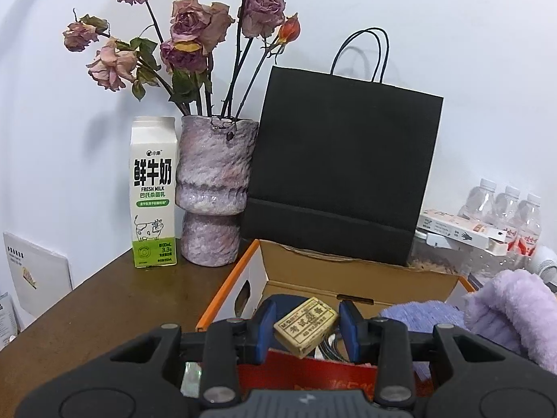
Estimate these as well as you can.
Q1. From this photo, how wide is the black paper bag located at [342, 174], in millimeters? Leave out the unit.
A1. 248

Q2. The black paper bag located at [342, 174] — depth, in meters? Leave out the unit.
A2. 0.413

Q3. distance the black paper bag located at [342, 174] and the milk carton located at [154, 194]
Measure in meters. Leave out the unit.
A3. 0.276

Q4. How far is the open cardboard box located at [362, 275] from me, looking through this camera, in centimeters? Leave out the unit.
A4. 43.9

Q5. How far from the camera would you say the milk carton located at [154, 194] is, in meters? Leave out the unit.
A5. 0.399

